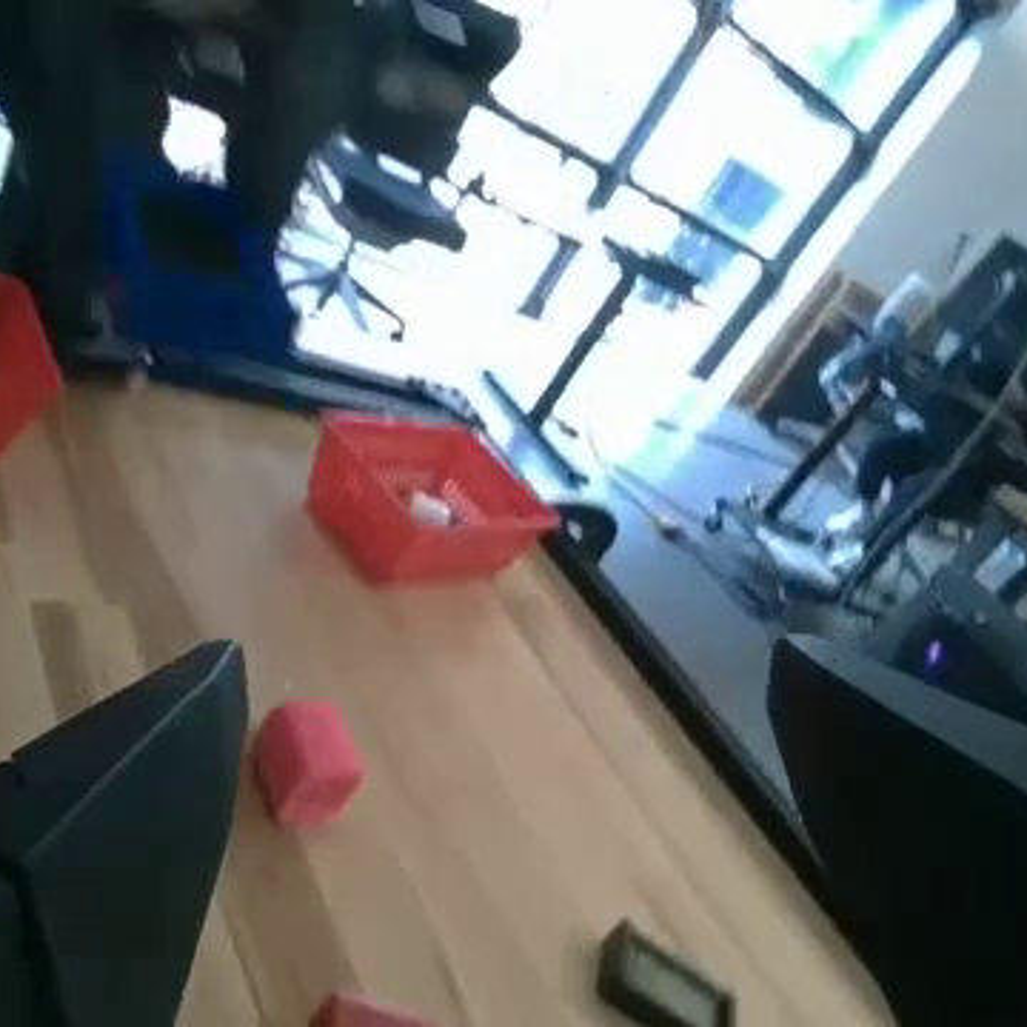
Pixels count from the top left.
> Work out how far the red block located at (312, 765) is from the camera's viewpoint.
Approx. 14.7 in.
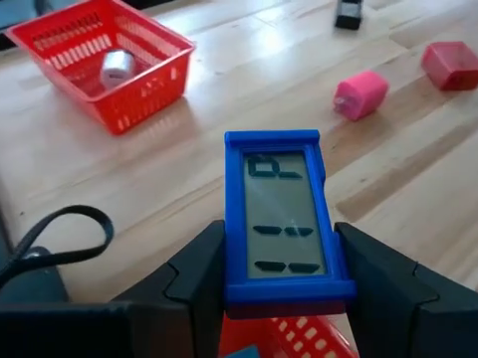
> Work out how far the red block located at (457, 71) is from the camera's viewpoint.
Approx. 13.3 in.
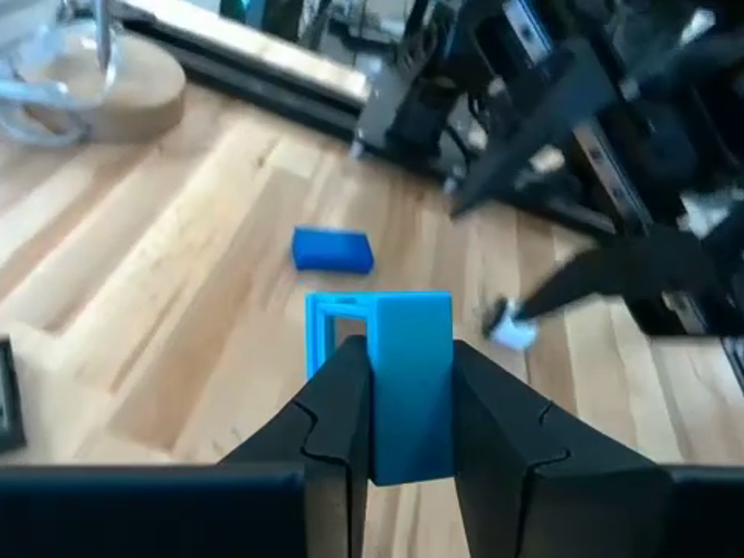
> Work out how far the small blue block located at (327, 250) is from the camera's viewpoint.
Approx. 15.9 in.
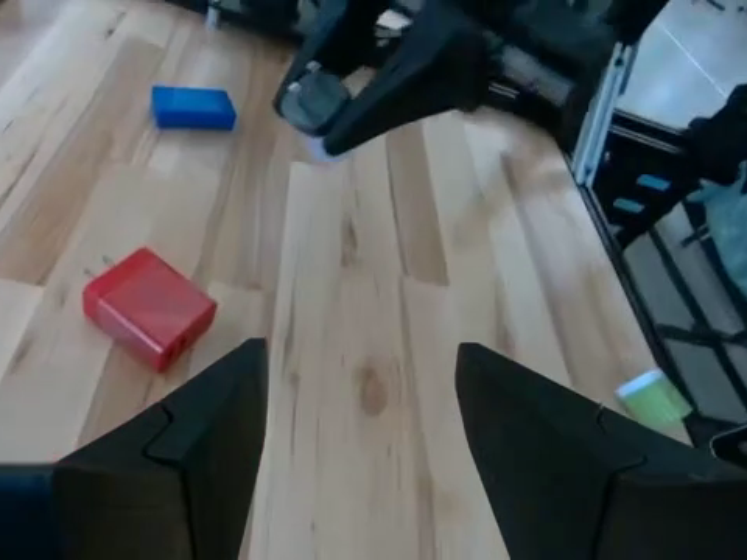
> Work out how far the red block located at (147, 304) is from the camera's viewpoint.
Approx. 10.6 in.
